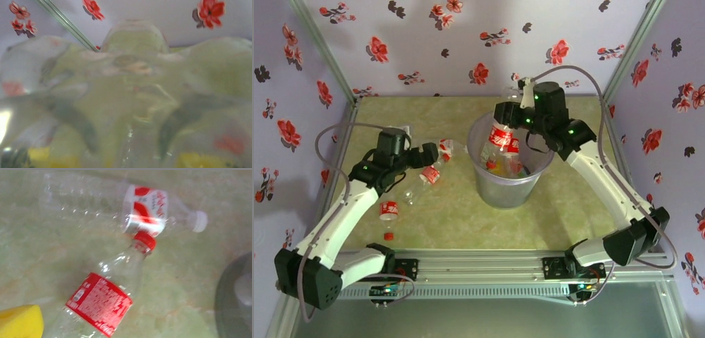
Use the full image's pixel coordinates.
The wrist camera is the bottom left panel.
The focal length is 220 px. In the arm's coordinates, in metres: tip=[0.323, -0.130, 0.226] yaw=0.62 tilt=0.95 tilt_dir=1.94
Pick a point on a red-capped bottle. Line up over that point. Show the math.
Red-capped bottle: pixel (98, 304)
Where the gripper would land: (101, 316)
Gap right in the picture ≈ -0.005 m
Gap up in the picture ≈ 0.011 m
Picture right, in the arm's axes = (cos(yaw), sin(yaw)) = (cos(0.62), sin(0.62)) = (0.814, 0.581)
Picture up, in the arm's axes = (-sin(yaw), cos(yaw)) = (-0.581, 0.814)
Move = gap right × picture right + gap up × picture up = -0.005 × (0.814, 0.581) + 0.011 × (-0.581, 0.814) = (-0.010, 0.006) m
New position = tip + move = (0.323, -0.130) + (-0.010, 0.006) = (0.313, -0.124) m
Length of the move = √((-0.010)² + 0.006²) = 0.012 m
Lined up before the move (within 0.02 m)? 0.012 < 0.02, so yes
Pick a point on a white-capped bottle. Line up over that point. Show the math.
White-capped bottle: pixel (118, 204)
Where the gripper would land: (101, 316)
Gap right in the picture ≈ 0.017 m
Gap up in the picture ≈ 0.162 m
Picture right, in the arm's axes = (cos(yaw), sin(yaw)) = (cos(0.62), sin(0.62)) = (0.814, 0.581)
Picture up, in the arm's axes = (-sin(yaw), cos(yaw)) = (-0.581, 0.814)
Move = gap right × picture right + gap up × picture up = 0.017 × (0.814, 0.581) + 0.162 × (-0.581, 0.814) = (-0.080, 0.142) m
New position = tip + move = (0.323, -0.130) + (-0.080, 0.142) = (0.243, 0.012) m
Length of the move = √((-0.080)² + 0.142²) = 0.163 m
Lined up before the move (within 0.02 m)? 0.163 ≥ 0.02, so no
